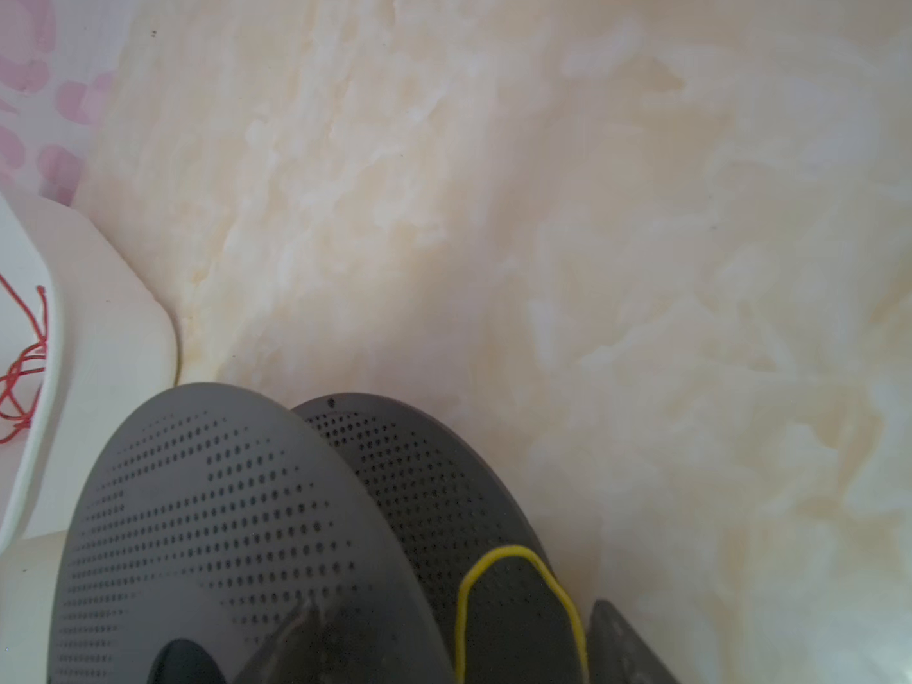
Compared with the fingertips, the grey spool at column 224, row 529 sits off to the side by 61 mm to the left.
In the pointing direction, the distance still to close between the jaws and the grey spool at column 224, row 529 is 28 mm.
